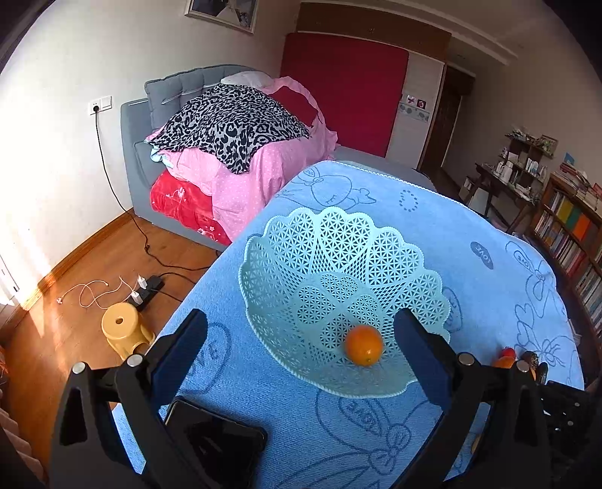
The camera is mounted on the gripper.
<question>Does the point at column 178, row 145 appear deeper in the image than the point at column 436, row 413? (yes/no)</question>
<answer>Yes.</answer>
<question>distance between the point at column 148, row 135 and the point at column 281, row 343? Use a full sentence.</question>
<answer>The point at column 281, row 343 lies at a distance from the point at column 148, row 135 of about 162.3 cm.</answer>
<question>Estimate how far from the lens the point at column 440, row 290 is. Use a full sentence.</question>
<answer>Seen from the camera, the point at column 440, row 290 lies at a depth of 22.0 cm.</answer>
